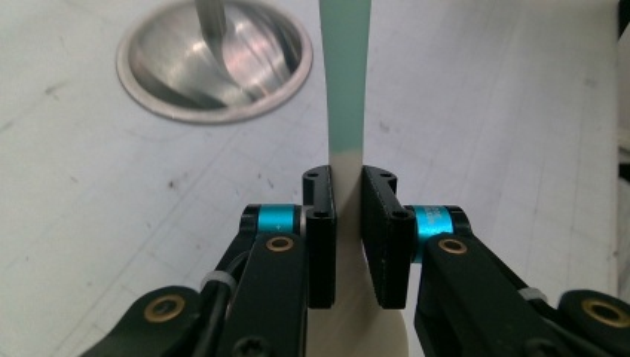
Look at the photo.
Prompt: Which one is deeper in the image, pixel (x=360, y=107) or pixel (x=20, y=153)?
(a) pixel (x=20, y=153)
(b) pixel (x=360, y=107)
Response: a

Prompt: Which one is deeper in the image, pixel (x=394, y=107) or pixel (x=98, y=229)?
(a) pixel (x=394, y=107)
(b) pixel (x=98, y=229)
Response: a

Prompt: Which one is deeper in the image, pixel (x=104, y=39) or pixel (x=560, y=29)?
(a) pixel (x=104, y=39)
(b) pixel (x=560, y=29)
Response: b

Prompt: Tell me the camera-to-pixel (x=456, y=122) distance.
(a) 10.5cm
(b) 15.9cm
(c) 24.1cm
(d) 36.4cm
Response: c

